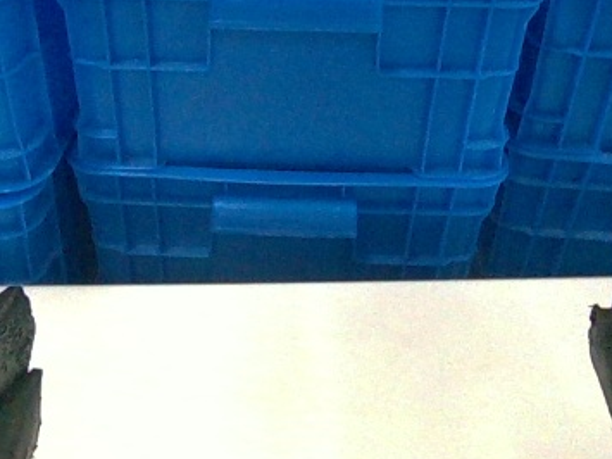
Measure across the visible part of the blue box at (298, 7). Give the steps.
Real size: about 29.1 cm
Opposite edges: (61, 1), (531, 14)
Size in pixels = sqrt((531 - 61)^2 + (14 - 1)^2) = 470 px
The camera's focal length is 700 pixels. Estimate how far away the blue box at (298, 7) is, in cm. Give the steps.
Distance from the camera = focal length * real size / size in pixels = 700 * 29.1 / 470 = 43.3 cm
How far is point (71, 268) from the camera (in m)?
0.556
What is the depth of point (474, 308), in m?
0.451
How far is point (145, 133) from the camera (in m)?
0.481
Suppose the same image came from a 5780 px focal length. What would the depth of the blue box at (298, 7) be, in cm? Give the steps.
Distance from the camera = focal length * real size / size in pixels = 5780 * 29.1 / 470 = 357.9 cm
